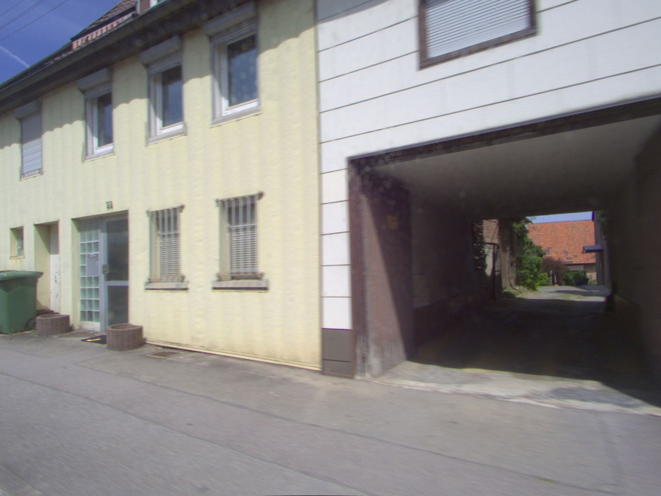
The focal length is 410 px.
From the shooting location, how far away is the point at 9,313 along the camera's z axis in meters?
6.94

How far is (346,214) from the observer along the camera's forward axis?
4636 millimetres

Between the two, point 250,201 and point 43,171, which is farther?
point 43,171

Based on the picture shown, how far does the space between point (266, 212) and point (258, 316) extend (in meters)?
1.29

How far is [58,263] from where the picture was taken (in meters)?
8.03

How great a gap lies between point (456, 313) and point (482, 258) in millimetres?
5299

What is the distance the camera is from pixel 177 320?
584 centimetres

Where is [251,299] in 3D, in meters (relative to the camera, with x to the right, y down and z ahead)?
(-1.04, 0.64, 5.24)

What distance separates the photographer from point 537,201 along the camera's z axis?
26.1 feet

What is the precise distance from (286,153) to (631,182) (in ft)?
17.6

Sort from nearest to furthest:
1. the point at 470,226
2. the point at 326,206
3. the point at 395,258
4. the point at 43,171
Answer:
the point at 326,206
the point at 395,258
the point at 43,171
the point at 470,226

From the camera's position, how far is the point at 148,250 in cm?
625

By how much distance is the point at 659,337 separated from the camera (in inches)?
161

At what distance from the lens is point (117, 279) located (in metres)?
8.33

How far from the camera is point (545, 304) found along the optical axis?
12653 millimetres

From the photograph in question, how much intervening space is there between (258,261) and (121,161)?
330 centimetres

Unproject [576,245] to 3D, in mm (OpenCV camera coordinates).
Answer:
(26999, -228, 45970)

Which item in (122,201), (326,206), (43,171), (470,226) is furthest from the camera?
(470,226)

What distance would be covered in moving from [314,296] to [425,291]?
8.28 feet

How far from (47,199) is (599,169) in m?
9.31

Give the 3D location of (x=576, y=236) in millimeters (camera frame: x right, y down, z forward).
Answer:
(27732, -1253, 47190)

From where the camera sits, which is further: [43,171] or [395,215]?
[43,171]

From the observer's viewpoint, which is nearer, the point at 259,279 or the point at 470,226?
the point at 259,279
